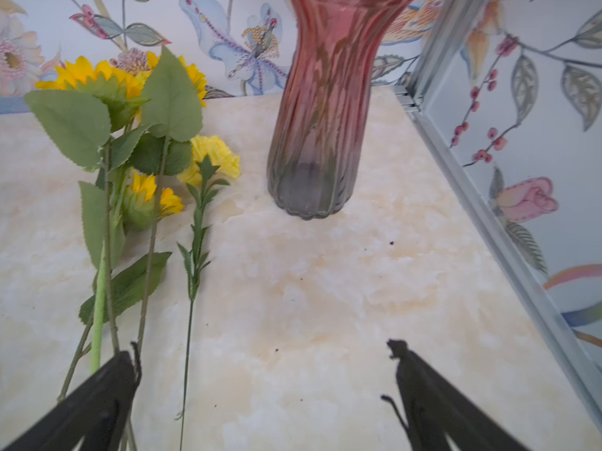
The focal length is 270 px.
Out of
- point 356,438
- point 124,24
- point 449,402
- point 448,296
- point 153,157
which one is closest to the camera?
point 449,402

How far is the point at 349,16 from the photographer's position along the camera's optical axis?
0.17 meters

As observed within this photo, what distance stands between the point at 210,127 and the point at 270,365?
1.039 ft

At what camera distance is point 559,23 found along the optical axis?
12.76 inches

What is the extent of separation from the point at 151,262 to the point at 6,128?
0.36 metres

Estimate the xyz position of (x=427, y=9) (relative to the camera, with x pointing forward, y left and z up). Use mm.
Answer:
(420, -184, 300)

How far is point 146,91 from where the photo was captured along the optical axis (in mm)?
279

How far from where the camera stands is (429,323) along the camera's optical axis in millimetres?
282

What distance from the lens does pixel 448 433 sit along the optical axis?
79 millimetres

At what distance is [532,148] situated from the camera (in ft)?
1.21

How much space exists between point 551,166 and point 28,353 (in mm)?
585

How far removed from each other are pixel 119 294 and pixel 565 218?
0.49 meters

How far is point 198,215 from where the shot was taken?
0.912ft

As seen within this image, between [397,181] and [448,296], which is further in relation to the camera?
[397,181]

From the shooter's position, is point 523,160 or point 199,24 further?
point 523,160

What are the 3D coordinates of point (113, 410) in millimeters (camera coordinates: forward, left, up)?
(79, 60, -55)

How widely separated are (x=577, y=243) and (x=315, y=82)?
0.34 meters

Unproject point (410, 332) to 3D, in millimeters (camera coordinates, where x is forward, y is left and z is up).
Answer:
(275, -101, -95)

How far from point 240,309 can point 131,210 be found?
0.473 feet

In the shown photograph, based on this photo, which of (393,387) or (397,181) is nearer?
(393,387)

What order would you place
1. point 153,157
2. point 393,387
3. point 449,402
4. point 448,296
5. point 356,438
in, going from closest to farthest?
1. point 449,402
2. point 356,438
3. point 393,387
4. point 153,157
5. point 448,296

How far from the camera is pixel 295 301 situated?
27.4cm

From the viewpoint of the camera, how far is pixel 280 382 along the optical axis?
237 millimetres
